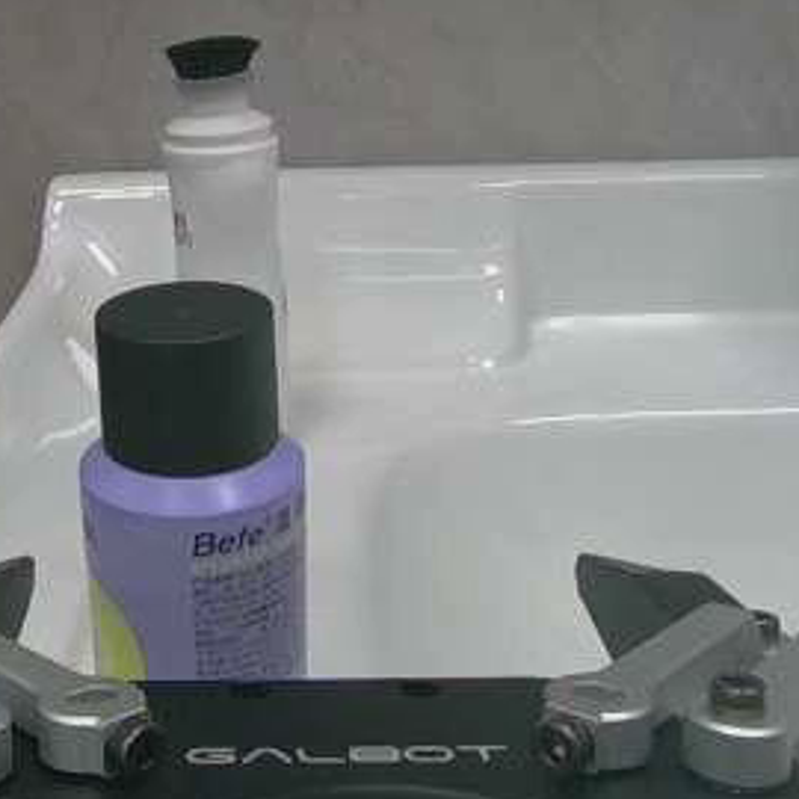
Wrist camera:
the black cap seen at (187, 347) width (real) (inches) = 1.2
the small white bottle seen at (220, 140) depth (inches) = 15.3
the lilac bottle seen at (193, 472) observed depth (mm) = 201
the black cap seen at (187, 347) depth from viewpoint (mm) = 195
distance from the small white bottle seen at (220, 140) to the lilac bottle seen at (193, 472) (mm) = 204
